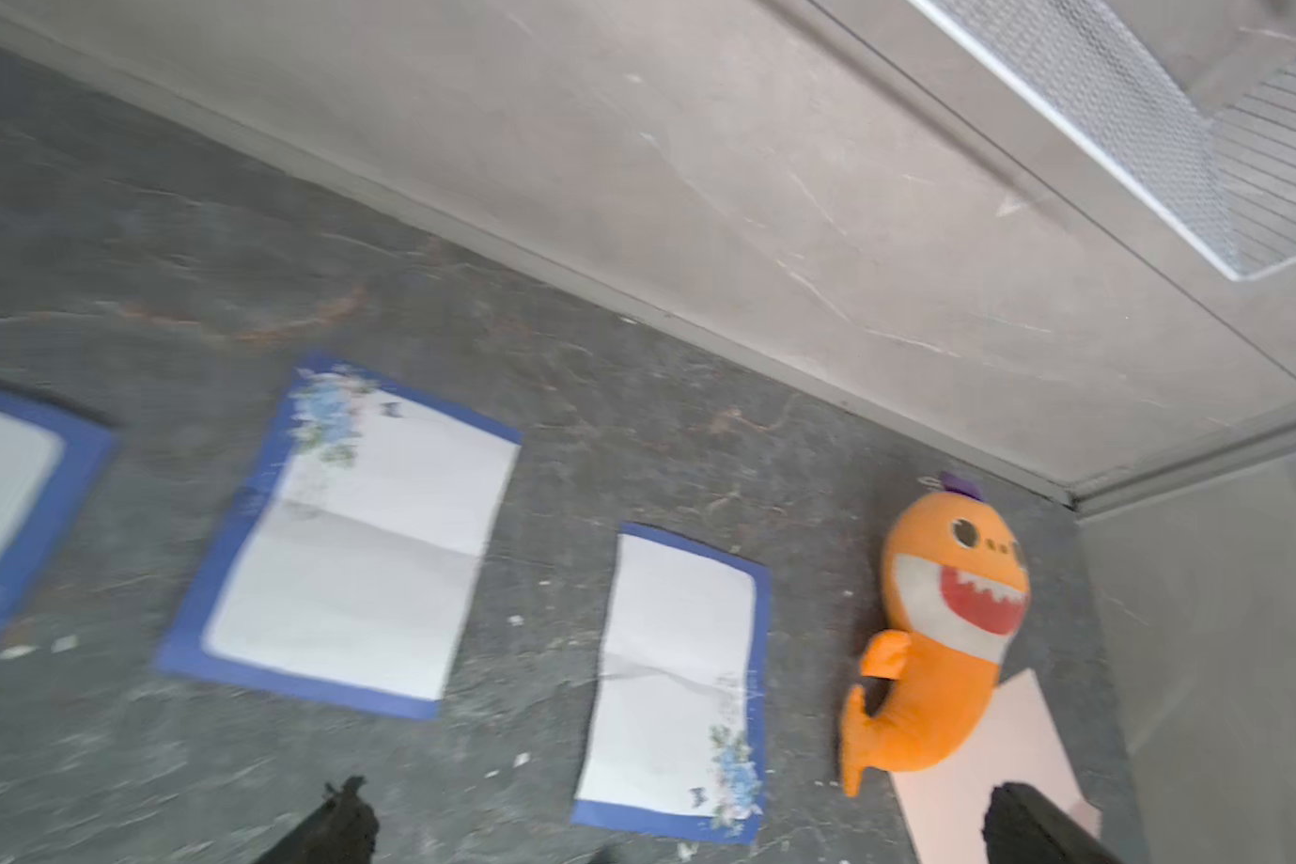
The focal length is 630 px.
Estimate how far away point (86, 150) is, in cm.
33.1
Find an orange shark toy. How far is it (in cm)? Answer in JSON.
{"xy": [955, 568], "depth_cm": 45.7}
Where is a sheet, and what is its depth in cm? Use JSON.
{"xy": [673, 772], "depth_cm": 37.9}
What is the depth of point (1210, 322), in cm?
52.2
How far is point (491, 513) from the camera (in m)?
0.376
